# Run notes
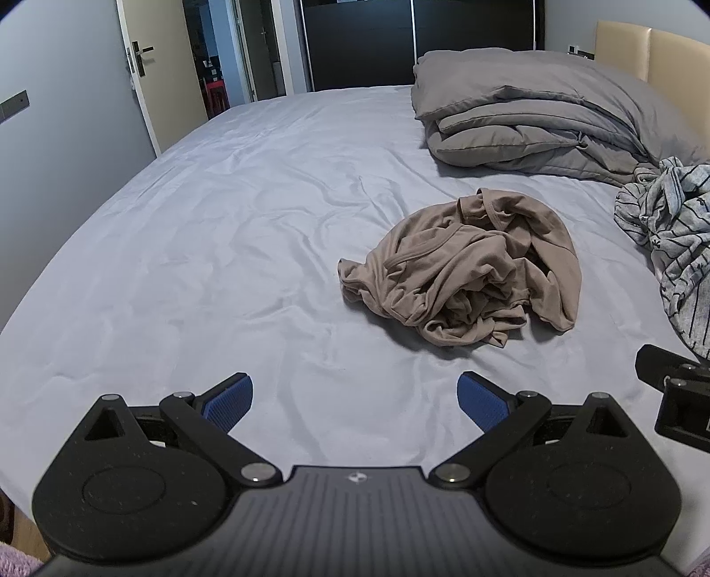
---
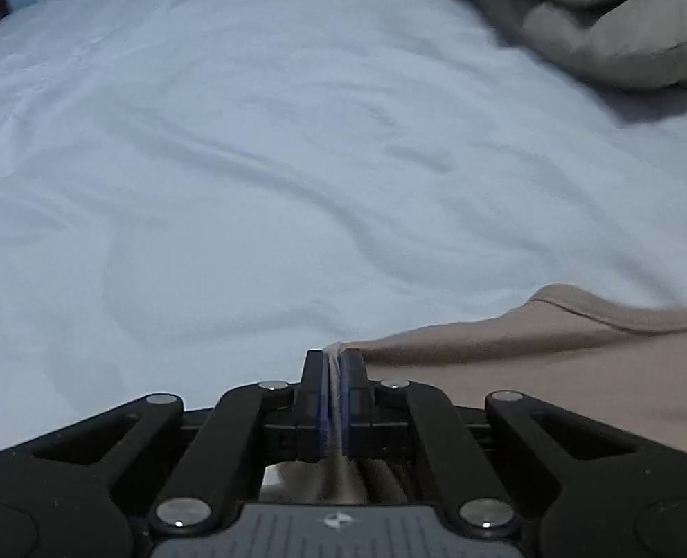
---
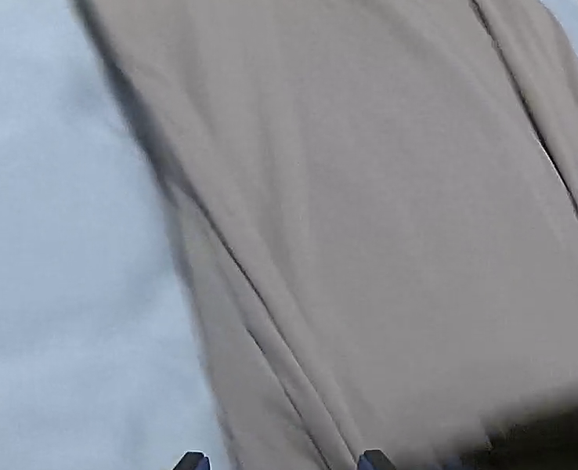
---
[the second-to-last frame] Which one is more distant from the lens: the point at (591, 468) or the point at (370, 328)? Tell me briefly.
Probably the point at (370, 328).
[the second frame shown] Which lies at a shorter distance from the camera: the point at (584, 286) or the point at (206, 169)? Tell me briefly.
The point at (584, 286) is nearer.
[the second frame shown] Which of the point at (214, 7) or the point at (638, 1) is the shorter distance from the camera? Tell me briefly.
The nearer one is the point at (638, 1).
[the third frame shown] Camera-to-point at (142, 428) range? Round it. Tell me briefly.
8 in.
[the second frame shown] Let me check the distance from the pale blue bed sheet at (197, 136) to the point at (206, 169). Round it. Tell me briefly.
My estimate is 2 in.
